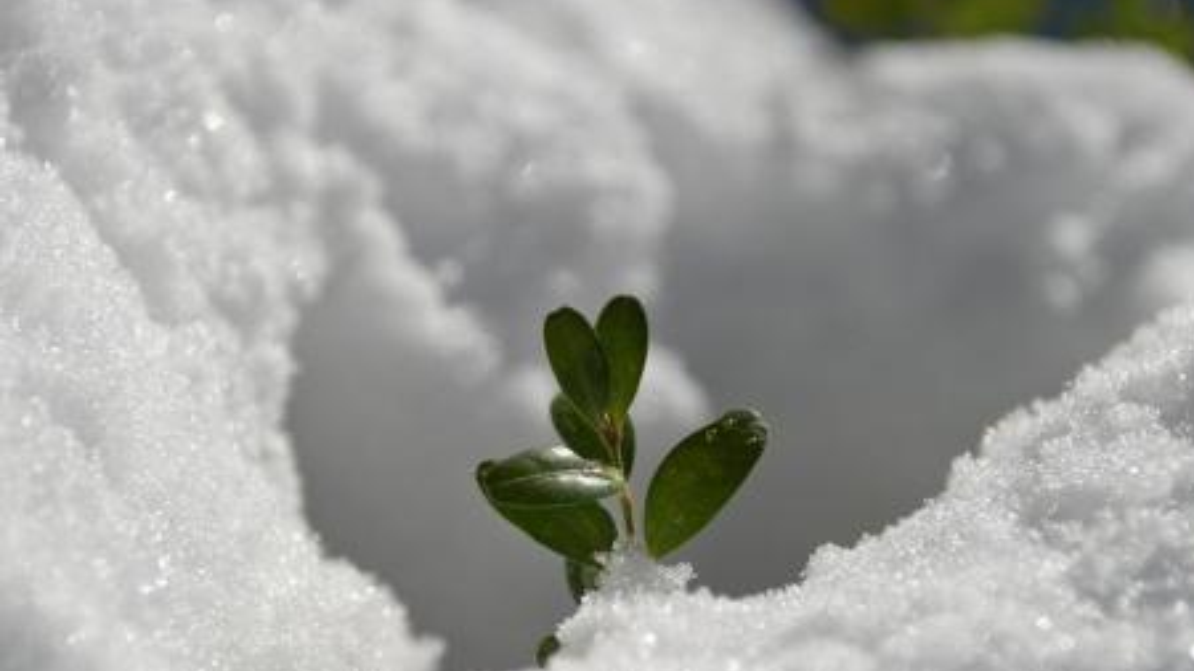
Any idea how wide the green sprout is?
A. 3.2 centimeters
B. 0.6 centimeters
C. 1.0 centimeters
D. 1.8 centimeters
A
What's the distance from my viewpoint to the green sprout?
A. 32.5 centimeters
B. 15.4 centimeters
A
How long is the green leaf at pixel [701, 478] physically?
2.1 centimeters
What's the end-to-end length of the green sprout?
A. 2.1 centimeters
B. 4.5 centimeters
B
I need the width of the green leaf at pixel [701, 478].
0.9 centimeters
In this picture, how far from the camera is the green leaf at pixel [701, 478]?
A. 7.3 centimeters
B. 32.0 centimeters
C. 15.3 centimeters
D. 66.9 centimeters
B
